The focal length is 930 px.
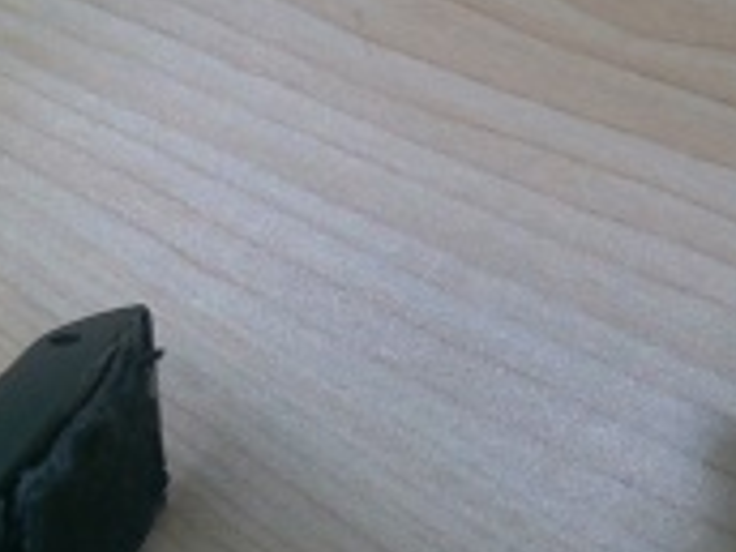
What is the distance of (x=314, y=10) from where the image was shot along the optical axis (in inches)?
5.69

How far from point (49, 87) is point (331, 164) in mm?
44

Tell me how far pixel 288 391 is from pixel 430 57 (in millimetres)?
56

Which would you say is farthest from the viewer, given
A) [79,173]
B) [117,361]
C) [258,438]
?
[79,173]

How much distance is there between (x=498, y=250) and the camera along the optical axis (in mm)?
122

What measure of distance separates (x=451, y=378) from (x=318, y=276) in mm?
22

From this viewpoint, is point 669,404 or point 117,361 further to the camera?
point 669,404

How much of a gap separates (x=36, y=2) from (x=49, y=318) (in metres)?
0.056

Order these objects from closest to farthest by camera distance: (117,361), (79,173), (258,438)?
(117,361), (258,438), (79,173)

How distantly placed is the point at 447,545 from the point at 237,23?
0.085 m

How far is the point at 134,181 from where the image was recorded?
13.0 centimetres

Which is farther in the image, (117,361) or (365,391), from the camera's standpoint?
(365,391)

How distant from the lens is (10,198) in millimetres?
129

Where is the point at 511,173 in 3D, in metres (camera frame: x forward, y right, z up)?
(0.128, 0.020, 0.014)

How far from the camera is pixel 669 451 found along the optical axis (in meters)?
0.108

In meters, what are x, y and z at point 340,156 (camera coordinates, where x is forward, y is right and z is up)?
(0.131, -0.004, 0.017)

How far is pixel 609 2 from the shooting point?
0.144 m

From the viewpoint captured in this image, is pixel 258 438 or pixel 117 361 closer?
pixel 117 361

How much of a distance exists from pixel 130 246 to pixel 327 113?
34 millimetres

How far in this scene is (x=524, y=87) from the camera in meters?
0.135

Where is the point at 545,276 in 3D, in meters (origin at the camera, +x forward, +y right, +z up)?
(0.120, 0.023, 0.000)

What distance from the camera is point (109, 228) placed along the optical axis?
126mm

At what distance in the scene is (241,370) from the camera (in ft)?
0.378
